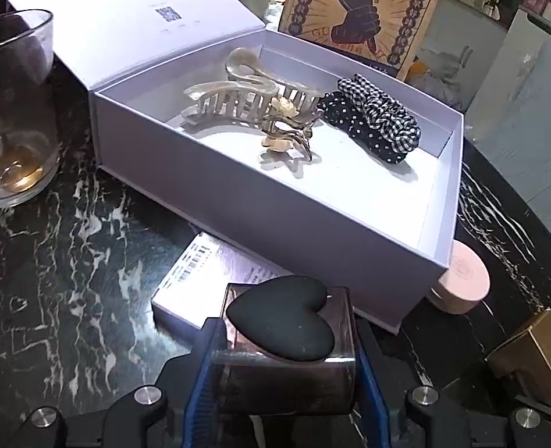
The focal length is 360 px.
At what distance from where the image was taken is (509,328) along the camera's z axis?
0.674ft

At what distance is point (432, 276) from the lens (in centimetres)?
15.3

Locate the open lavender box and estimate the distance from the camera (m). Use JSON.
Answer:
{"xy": [284, 202], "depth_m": 0.168}

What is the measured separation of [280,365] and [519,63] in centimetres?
181.9

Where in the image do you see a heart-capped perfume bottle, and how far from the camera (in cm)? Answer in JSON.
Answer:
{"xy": [284, 342], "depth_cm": 9.4}

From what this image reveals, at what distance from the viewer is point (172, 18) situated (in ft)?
0.837

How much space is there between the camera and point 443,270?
14.8cm

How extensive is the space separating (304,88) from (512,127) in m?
0.721

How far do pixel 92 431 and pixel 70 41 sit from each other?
0.233 m

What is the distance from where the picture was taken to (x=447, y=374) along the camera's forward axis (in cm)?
17.4

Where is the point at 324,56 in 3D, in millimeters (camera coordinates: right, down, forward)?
(48, -168, 328)

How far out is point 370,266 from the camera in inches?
6.57

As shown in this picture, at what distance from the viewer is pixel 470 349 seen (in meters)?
0.188

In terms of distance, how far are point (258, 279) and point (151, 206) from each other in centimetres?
8.8

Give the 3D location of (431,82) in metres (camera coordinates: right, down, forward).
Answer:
(0.870, -0.800, 1.764)

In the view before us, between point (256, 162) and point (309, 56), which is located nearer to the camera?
point (256, 162)

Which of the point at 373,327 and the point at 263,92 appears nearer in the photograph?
the point at 373,327

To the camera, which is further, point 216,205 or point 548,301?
point 548,301

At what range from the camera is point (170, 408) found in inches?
2.91
